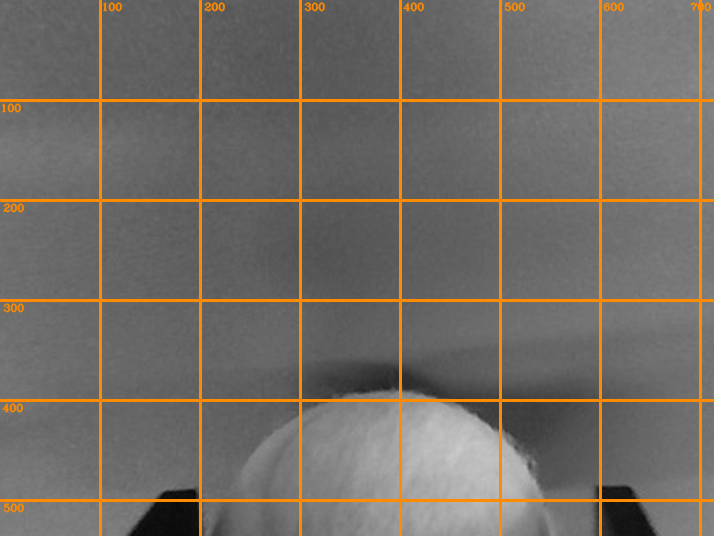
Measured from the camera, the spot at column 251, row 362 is 17.1 cm away.
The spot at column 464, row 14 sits 13.4 cm from the camera.
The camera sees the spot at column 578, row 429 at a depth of 17.1 cm.
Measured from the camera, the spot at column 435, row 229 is 15.3 cm away.
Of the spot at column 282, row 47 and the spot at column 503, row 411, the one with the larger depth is the spot at column 503, row 411.
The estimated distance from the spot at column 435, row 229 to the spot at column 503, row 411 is 4.7 cm.
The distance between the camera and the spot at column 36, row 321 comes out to 17.1 cm.
